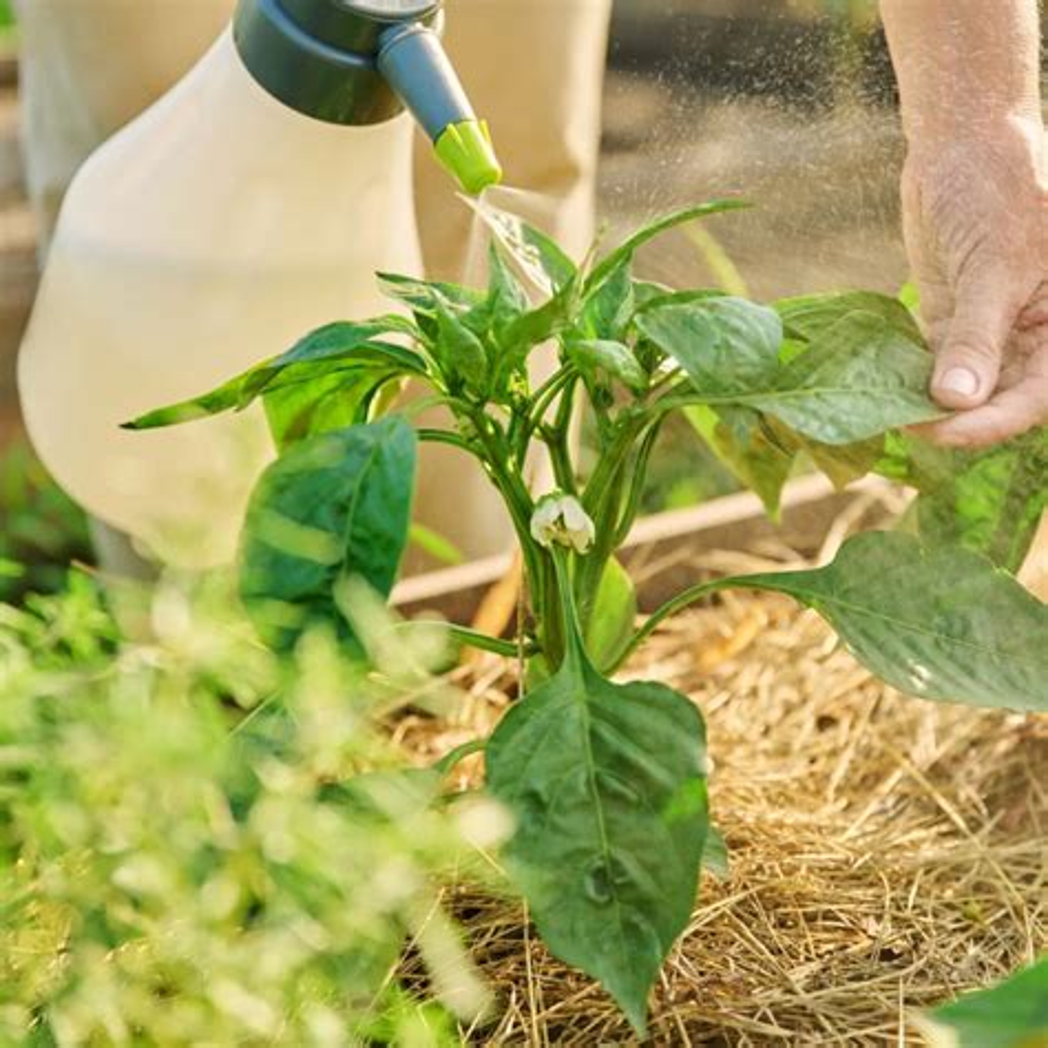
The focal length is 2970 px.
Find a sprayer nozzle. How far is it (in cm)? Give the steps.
Pixel: (469, 155)
Edge pixels: (454, 124), (485, 189)
Size in the image = sqrt((485 - 454)^2 + (189 - 124)^2) = 72 px
Actual size: about 2.6 cm
Depth = focal length * actual size / size in the image = 2970 * 2.6 / 72 = 107.2 cm
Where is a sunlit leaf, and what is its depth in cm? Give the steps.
Pixel: (328, 525)
Edge pixels: (259, 629), (399, 418)
Size in the image = sqrt((399 - 259)^2 + (629 - 418)^2) = 253 px
Actual size: about 8.6 cm
Depth = focal length * actual size / size in the image = 2970 * 8.6 / 253 = 101.0 cm
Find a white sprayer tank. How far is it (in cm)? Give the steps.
Pixel: (202, 295)
Edge pixels: (87, 507), (295, 113)
Size in the image = sqrt((295 - 87)^2 + (507 - 113)^2) = 446 px
Actual size: about 18.2 cm
Depth = focal length * actual size / size in the image = 2970 * 18.2 / 446 = 121.2 cm
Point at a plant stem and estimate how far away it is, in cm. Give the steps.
Pixel: (671, 611)
Edge pixels: (609, 671), (737, 578)
Size in the image = sqrt((737 - 609)^2 + (671 - 578)^2) = 158 px
Actual size: about 5.9 cm
Depth = focal length * actual size / size in the image = 2970 * 5.9 / 158 = 110.9 cm
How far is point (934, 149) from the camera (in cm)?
114.2
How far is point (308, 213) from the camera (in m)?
1.19
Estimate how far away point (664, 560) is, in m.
1.54
